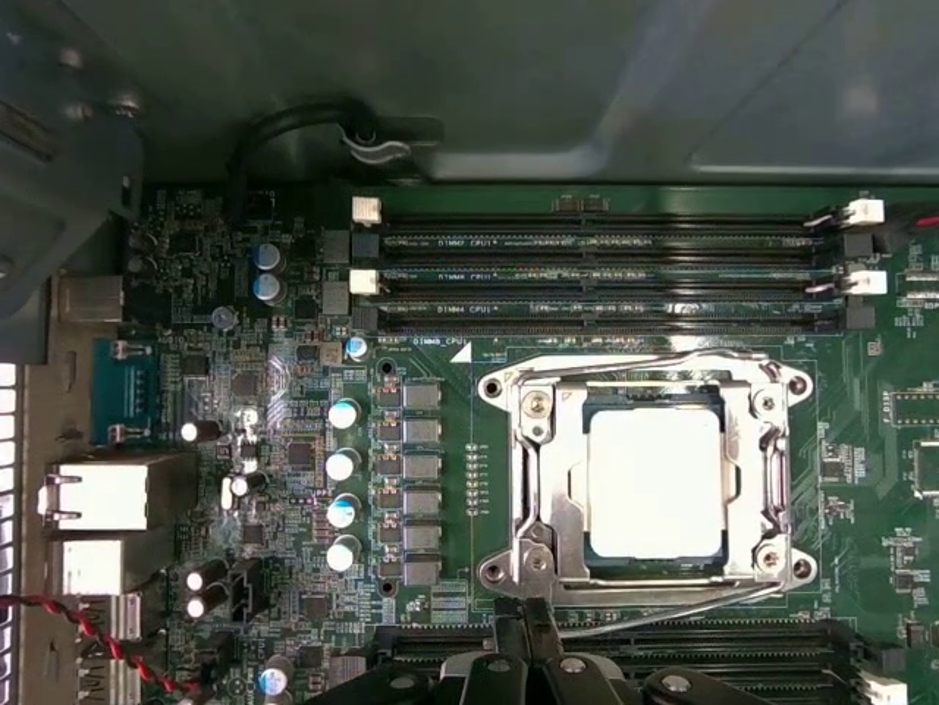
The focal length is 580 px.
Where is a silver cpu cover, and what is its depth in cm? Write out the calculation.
Pixel: (650, 463)
Endpoints: (512, 481), (789, 475)
Span in pixels = √((789 - 512)² + (481 - 475)²) = 277 px
Actual span ≈ 8.3 cm
Depth = focal length × actual span / span in pixels = 580 × 8.3 / 277 = 17.4 cm
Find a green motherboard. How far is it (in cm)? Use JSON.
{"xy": [236, 359], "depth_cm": 17.6}
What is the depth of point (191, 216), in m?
0.178
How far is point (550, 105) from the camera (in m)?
0.140
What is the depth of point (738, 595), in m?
0.175
